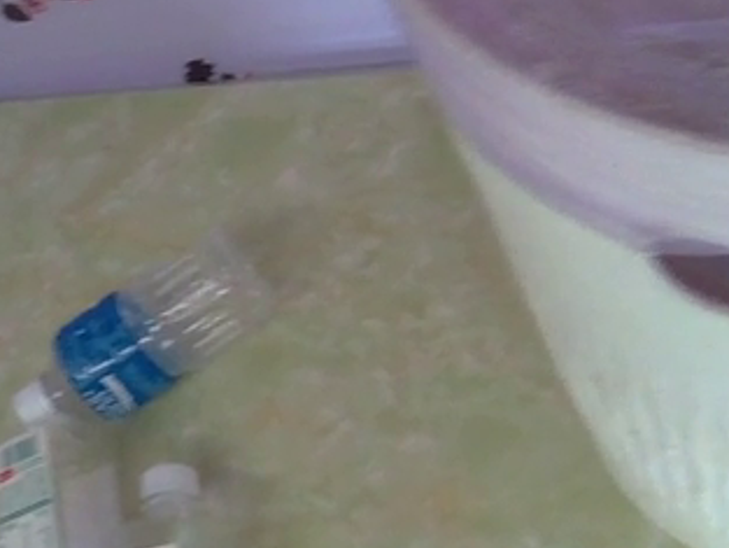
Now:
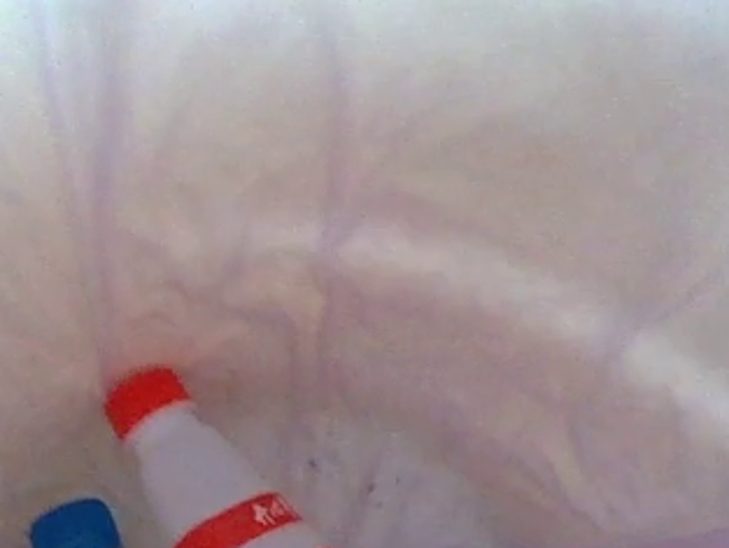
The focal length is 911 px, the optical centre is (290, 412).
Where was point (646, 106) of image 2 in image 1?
out of view
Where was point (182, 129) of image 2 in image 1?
out of view
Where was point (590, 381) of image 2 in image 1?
out of view
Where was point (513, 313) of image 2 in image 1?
out of view
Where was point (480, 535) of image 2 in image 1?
out of view
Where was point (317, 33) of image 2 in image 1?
out of view
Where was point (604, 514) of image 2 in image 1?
out of view
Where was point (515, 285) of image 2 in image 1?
out of view
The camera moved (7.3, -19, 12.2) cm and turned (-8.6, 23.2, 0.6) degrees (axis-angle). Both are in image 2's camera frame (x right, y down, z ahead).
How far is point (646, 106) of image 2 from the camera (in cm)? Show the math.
Same point in image 1: out of view, so can't triangulate
Estimated depth ≈ 16.1 cm
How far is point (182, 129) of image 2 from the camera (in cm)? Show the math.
Same point in image 1: out of view, so can't triangulate
Estimated depth ≈ 20.6 cm
